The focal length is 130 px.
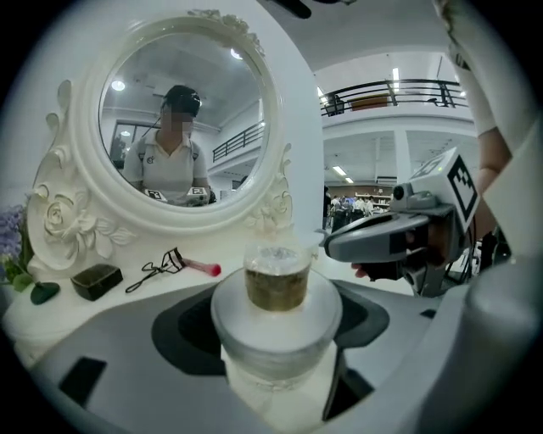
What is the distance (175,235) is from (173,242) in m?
0.015

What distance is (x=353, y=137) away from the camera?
6.662 ft

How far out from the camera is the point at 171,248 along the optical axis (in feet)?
0.632

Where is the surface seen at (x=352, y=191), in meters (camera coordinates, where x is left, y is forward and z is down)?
(-2.836, 4.087, -0.906)

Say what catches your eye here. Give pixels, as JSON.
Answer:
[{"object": "small container", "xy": [277, 280]}, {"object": "oval mirror", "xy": [182, 119]}]

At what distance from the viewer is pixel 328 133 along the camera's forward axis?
227.4 centimetres

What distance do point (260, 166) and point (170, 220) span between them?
0.271 m

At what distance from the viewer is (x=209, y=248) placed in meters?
0.248

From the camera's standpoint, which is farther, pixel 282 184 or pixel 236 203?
pixel 282 184

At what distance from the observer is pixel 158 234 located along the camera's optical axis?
0.175 m

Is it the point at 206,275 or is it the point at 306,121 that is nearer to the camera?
the point at 206,275

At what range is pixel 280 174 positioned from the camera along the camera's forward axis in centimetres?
40.3

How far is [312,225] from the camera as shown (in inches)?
28.45

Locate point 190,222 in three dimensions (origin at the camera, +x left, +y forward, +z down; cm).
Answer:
(15.0, 21.1, 0.9)

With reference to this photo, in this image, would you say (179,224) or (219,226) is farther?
(219,226)

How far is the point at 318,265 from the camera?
368 mm

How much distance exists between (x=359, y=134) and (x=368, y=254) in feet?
9.203

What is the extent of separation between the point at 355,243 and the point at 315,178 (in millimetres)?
691
